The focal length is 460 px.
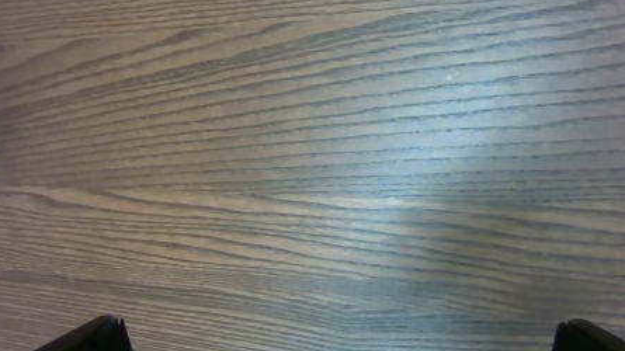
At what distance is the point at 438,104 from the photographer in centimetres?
28.4

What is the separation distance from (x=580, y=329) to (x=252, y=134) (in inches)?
10.54

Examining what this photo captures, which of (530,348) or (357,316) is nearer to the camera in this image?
(530,348)

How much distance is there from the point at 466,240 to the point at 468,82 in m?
0.099

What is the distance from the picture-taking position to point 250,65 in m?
0.326

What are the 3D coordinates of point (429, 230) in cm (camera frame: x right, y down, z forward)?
(7.5, 3.5, 28.8)

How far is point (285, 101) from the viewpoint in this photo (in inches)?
12.51

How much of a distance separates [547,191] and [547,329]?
83mm

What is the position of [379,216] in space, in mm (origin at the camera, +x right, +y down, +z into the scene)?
(45, 27, 298)

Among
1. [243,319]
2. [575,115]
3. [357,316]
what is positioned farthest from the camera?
[243,319]

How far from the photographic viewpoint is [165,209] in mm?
352

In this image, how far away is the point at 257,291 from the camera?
1.078 feet

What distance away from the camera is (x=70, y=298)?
1.261 feet

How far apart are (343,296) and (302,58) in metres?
0.165

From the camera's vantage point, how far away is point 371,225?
300 millimetres

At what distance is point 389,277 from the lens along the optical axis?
0.973 ft

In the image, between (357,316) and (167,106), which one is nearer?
(357,316)

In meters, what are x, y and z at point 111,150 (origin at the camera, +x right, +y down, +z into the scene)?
(-0.157, -0.019, 0.367)

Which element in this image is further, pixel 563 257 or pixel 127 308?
pixel 127 308

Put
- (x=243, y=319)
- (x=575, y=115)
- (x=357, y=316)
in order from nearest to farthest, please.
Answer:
1. (x=575, y=115)
2. (x=357, y=316)
3. (x=243, y=319)

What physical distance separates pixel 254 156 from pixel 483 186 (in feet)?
0.512

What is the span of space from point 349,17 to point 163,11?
0.476ft

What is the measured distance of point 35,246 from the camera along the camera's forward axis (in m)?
0.395
